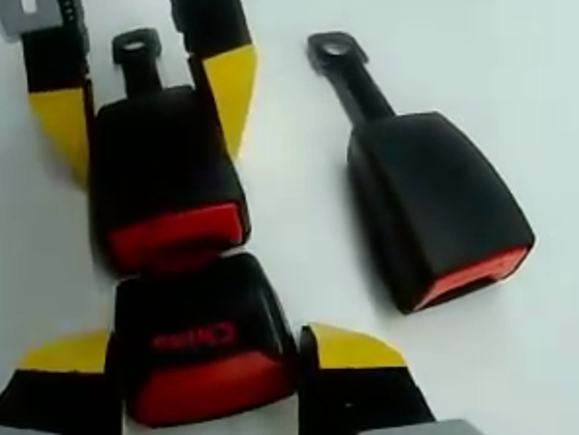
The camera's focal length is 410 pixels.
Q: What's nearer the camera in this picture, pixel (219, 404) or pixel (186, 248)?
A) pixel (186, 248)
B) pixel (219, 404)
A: B
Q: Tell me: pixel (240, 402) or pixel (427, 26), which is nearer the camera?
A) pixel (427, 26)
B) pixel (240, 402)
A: B
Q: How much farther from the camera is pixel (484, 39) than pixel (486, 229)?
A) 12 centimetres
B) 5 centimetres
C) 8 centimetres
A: A
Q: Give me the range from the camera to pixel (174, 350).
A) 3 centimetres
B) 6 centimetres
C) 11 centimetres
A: C
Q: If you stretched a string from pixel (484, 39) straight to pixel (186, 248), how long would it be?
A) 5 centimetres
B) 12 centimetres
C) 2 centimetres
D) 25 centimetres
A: D
